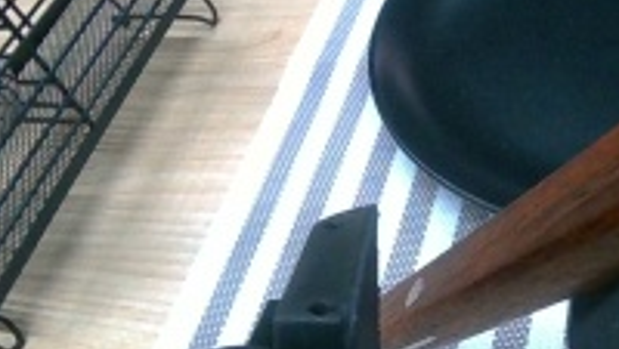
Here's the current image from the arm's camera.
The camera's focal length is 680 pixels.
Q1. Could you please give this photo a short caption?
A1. Wooden handle above a striped mat

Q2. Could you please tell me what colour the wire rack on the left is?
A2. The wire rack is black.

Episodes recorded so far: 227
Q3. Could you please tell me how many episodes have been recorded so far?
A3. 227 episodes

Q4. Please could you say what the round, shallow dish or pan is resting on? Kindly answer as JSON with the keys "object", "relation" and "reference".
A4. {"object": "round dish or pan", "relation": "on", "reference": "striped mat"}

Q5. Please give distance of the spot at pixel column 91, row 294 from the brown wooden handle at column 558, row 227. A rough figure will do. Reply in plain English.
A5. It's about 25cm.

